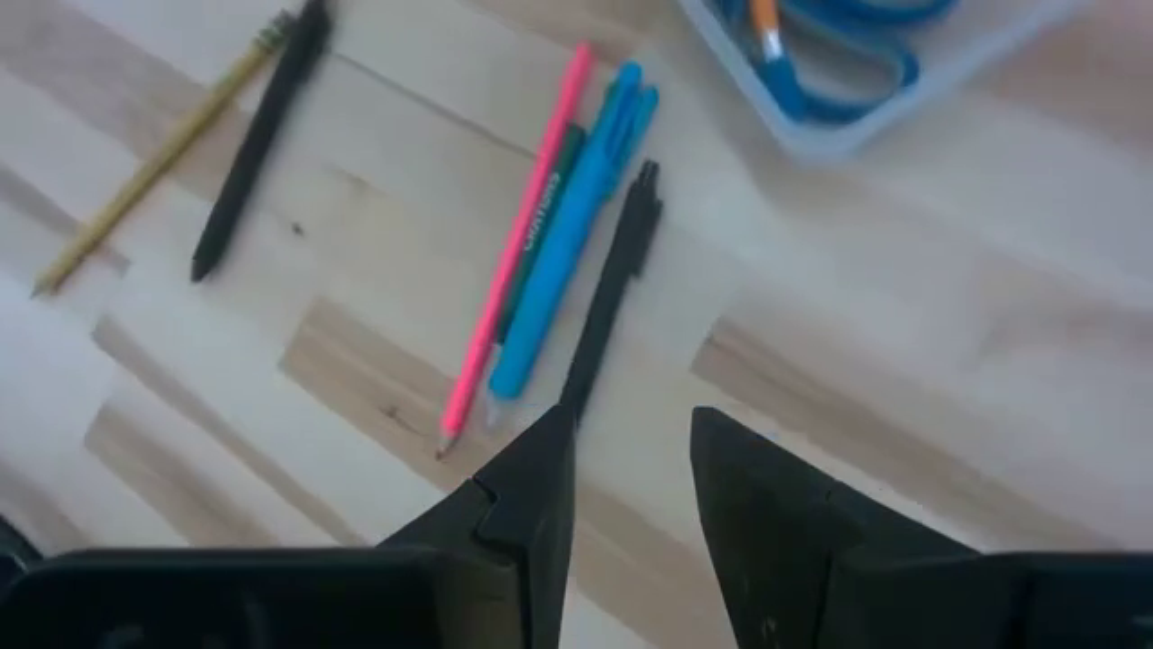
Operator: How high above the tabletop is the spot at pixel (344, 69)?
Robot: 0.0 cm
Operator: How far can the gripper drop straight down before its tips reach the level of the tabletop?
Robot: 10.5 cm
